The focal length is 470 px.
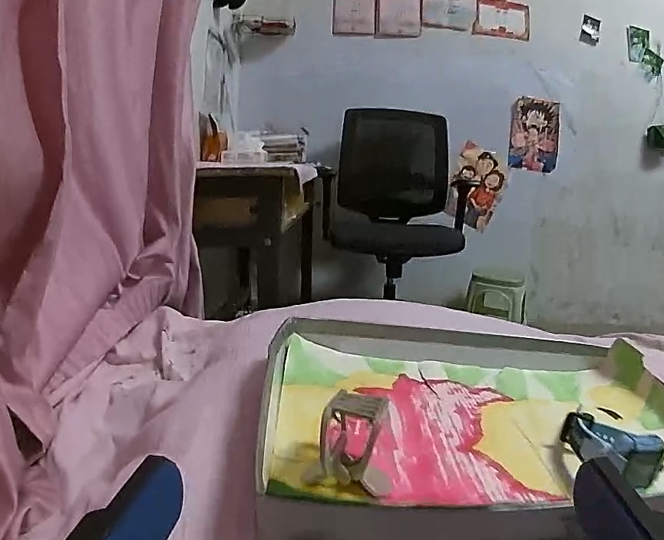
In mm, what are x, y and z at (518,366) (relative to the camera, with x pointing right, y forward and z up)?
(185, 436, -93)

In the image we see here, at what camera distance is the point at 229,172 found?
1000 mm

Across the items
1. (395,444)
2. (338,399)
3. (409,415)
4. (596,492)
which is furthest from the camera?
(409,415)

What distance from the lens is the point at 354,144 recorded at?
1.94 metres

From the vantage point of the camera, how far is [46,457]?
417mm

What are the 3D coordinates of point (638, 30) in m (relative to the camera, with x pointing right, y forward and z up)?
(1.574, 1.905, 1.356)

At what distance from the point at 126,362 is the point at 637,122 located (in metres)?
2.50

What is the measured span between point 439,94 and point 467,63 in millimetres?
217

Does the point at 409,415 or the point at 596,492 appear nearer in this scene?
the point at 596,492

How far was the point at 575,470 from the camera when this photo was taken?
10.68 inches

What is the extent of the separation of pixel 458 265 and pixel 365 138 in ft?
2.48

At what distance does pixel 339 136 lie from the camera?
210.9 cm

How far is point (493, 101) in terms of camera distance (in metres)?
2.05

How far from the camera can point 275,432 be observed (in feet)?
0.95

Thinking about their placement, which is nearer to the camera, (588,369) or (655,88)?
(588,369)

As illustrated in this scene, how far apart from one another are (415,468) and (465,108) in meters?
2.08

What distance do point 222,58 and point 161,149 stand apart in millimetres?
1073

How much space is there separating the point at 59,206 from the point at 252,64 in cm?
184.8

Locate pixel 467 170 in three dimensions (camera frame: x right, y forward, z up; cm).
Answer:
(62.5, 212.2, 47.5)

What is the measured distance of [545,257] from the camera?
2.19m

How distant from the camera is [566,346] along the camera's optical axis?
17.47 inches

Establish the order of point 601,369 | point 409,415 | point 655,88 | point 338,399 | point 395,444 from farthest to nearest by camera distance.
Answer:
point 655,88
point 601,369
point 409,415
point 395,444
point 338,399
